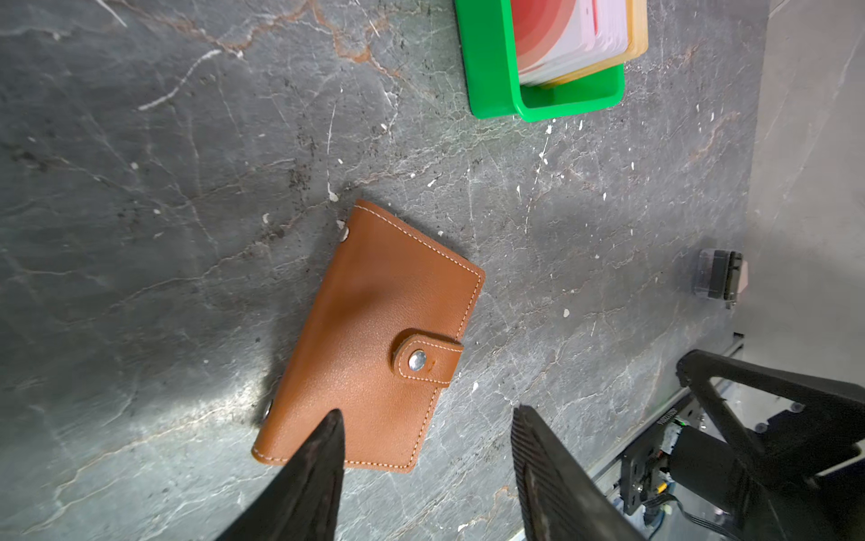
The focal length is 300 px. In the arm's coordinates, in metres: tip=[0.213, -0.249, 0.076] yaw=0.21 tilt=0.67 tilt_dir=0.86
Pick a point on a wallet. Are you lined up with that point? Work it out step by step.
Wallet: pixel (375, 327)
Where the gripper would land if lowered straight down: (370, 370)
Gap right in the image ≈ 0.002 m
Gap up in the image ≈ 0.018 m
Image right, in the arm's axes = (cos(yaw), sin(yaw)) = (cos(0.21), sin(0.21)) = (0.978, 0.208)
Image up, in the arm's axes = (-sin(yaw), cos(yaw)) = (-0.208, 0.978)
Move = gap right × image right + gap up × image up = 0.002 × (0.978, 0.208) + 0.018 × (-0.208, 0.978) = (-0.002, 0.018) m
Goal = tip + move = (0.213, -0.249) + (-0.002, 0.018) = (0.211, -0.231) m
Distance to move = √((-0.002)² + 0.018²) = 0.018 m
Lined up (within 0.02 m)? 0.018 < 0.02, so yes
